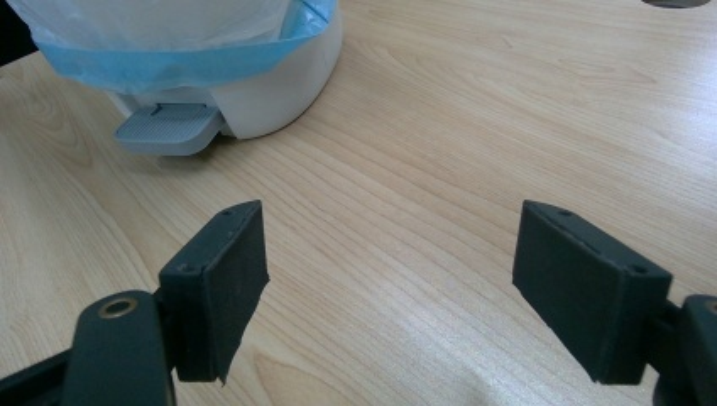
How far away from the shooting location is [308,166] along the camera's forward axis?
0.232m

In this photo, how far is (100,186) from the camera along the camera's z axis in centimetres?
25.2

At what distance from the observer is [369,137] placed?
242 millimetres

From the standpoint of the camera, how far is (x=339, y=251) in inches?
7.41

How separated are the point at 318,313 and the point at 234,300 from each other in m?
0.096

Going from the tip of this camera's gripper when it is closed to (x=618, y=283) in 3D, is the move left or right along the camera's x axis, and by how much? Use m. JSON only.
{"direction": "right", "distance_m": 0.038}

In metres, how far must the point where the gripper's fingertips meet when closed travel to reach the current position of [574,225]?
0.050

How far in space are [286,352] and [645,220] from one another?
177 mm

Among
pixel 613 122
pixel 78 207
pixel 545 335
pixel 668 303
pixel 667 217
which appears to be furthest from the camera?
pixel 78 207

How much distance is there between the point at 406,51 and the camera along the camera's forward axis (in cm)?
30.6

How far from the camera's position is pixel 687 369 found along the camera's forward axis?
0.058m

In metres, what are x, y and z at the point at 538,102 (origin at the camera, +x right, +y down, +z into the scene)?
(0.118, -0.065, 0.239)

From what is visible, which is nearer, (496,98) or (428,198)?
(428,198)

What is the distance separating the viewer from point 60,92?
1.178ft

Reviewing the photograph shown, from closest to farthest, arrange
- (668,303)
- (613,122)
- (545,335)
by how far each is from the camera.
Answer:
(668,303)
(545,335)
(613,122)

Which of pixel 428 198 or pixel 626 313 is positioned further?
pixel 428 198

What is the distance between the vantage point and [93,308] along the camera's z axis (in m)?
0.063

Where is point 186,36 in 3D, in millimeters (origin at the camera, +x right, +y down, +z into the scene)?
(-88, -86, 188)

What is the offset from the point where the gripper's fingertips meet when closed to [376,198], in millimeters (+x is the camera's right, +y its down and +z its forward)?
(1, -9, 94)

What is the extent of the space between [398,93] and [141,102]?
0.180 metres

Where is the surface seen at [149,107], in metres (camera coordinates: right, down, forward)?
(-0.144, -0.066, 0.253)

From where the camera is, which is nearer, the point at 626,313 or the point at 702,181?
the point at 626,313

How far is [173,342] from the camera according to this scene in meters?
0.067

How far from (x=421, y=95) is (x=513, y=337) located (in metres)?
0.175

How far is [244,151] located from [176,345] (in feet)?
0.655

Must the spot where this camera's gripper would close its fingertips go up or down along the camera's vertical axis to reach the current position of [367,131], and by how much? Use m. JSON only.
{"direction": "up", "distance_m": 0.054}
